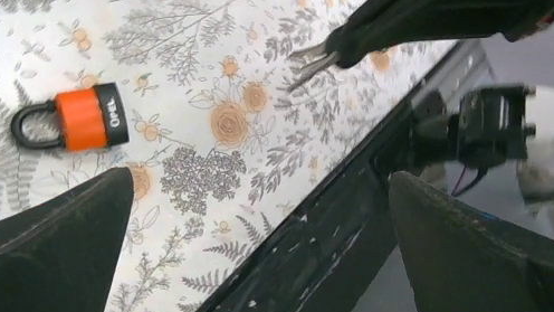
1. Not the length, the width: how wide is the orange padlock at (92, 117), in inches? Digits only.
1.6
